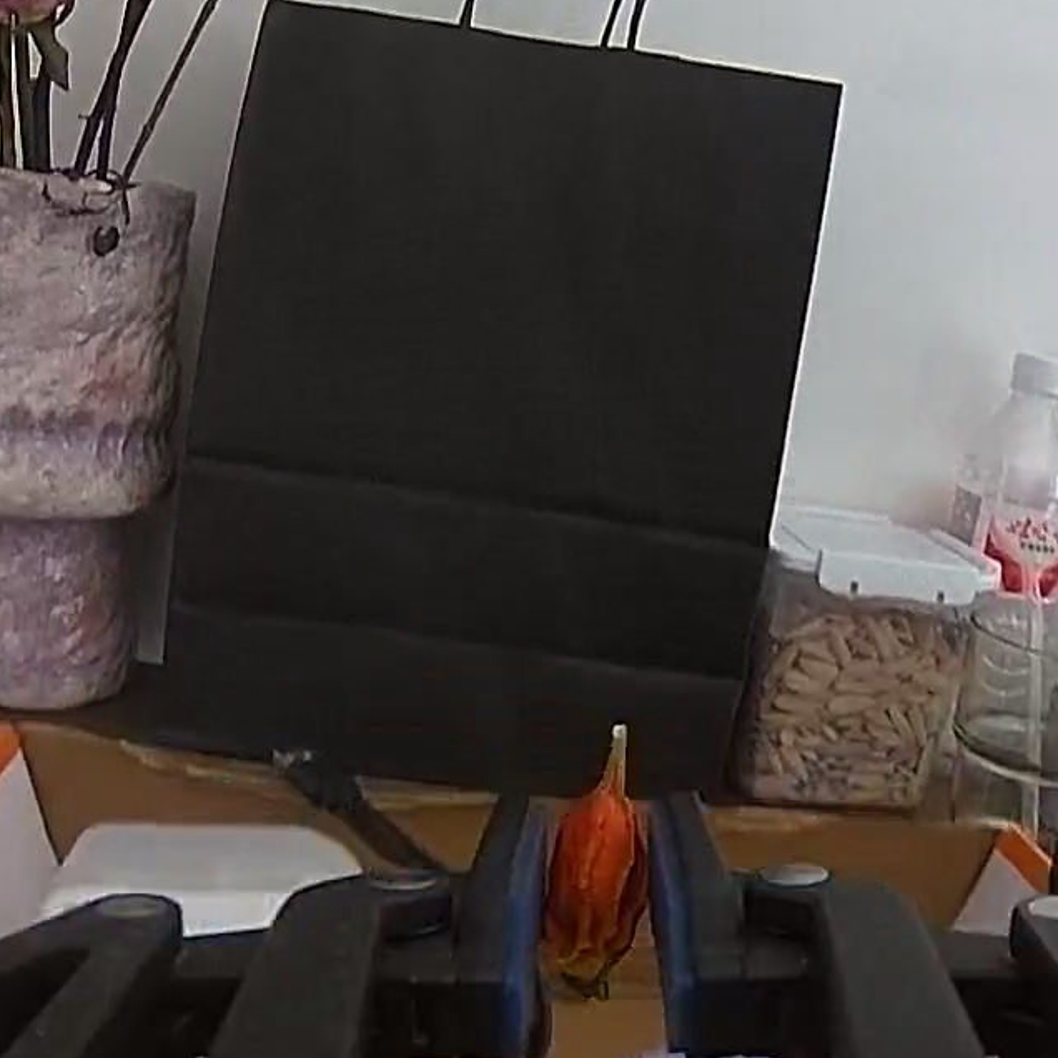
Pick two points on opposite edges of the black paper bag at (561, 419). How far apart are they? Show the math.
Real size: about 24.7 cm
Edges: (199, 360), (780, 455)
Size in the image = sqrt((780 - 199)^2 + (455 - 360)^2) = 589 px
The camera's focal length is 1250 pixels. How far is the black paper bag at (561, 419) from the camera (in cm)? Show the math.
Distance = focal length * real size / size in the image = 1250 * 24.7 / 589 = 52.4 cm
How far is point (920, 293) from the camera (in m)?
0.633
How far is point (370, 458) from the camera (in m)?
0.512
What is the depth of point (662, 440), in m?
0.519
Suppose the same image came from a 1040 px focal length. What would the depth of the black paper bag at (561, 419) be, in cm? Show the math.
Distance = focal length * real size / size in the image = 1040 * 24.7 / 589 = 43.6 cm
